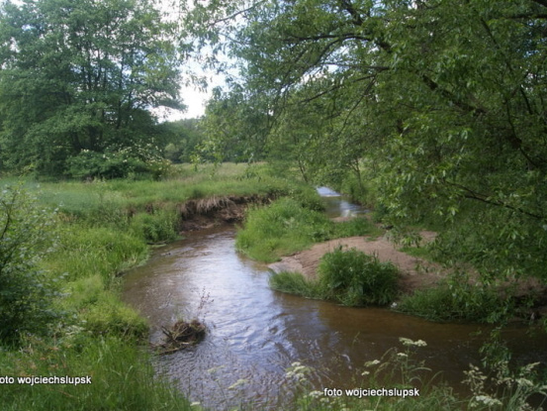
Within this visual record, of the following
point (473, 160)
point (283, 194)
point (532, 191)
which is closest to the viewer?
point (532, 191)

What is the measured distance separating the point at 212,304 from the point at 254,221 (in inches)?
254

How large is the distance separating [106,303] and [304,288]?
4.10 metres

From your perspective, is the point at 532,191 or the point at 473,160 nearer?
the point at 532,191

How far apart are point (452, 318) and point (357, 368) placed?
8.90 feet

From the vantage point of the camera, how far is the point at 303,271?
10.3 metres

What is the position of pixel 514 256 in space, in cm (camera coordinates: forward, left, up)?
(458, -268, -57)

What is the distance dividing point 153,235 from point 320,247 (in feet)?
20.5

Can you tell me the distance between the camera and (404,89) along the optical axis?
5743 mm

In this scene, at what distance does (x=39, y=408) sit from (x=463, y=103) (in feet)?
17.0

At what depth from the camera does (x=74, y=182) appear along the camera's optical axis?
2093cm

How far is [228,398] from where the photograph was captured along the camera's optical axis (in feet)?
16.3

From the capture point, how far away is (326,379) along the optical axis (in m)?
5.45

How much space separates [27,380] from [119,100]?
24211 mm

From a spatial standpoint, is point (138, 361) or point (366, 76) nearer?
point (138, 361)

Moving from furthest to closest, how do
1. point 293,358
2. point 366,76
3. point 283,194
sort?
point 283,194
point 366,76
point 293,358

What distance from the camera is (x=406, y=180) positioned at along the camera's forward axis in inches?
165

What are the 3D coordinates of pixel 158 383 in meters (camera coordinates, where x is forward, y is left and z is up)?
(3.99, 1.11, -1.72)

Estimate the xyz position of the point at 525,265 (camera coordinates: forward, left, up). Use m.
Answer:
(4.66, -2.85, -0.68)

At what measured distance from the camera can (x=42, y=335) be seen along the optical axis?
5018mm

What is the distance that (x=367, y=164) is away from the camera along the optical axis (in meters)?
9.82

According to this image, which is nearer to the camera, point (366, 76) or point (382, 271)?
point (366, 76)

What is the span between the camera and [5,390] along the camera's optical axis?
3.35 meters
